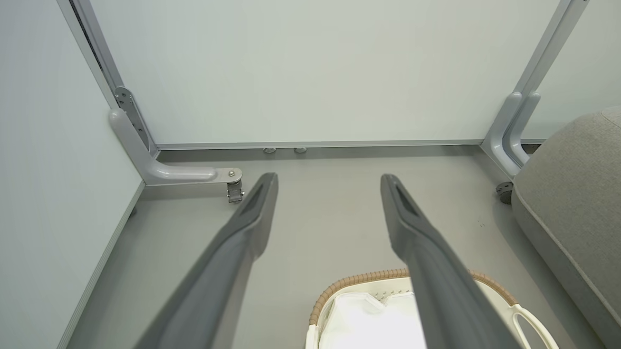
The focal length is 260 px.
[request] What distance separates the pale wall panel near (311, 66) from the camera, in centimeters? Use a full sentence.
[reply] The pale wall panel near (311, 66) has a depth from the camera of 56.1 centimetres.
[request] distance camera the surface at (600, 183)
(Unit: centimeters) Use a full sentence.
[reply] Along the camera's viewing axis, the surface at (600, 183) is 38.1 centimetres out.
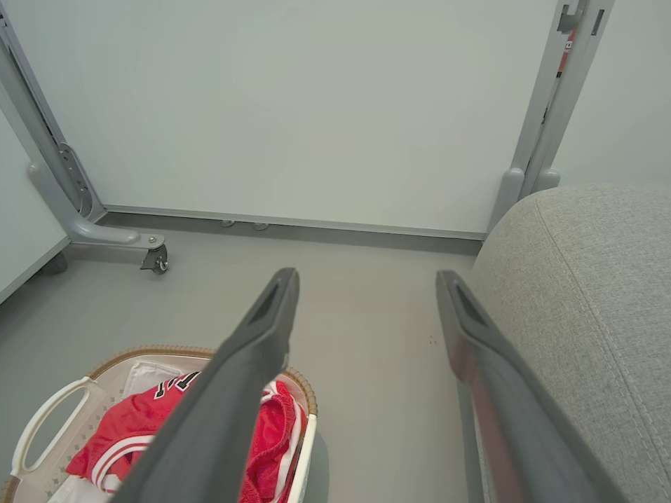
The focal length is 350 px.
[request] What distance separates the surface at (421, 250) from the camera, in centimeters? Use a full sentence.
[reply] The surface at (421, 250) has a depth from the camera of 82.0 centimetres.
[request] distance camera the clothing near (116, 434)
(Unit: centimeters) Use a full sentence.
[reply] Along the camera's viewing axis, the clothing near (116, 434) is 37.6 centimetres out.
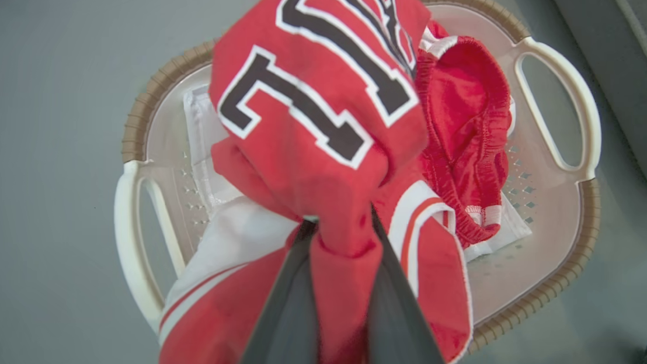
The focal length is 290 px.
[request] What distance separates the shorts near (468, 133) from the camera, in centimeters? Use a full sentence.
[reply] The shorts near (468, 133) has a depth from the camera of 21.7 centimetres.
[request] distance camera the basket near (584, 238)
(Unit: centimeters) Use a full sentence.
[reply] Along the camera's viewing axis, the basket near (584, 238) is 19.1 centimetres out.
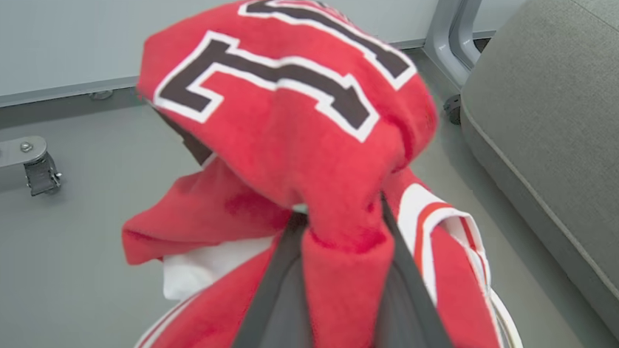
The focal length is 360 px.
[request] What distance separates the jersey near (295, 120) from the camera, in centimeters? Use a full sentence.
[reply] The jersey near (295, 120) has a depth from the camera of 6.9 centimetres.
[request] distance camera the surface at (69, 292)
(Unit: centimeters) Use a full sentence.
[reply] Along the camera's viewing axis, the surface at (69, 292) is 47.2 centimetres out.
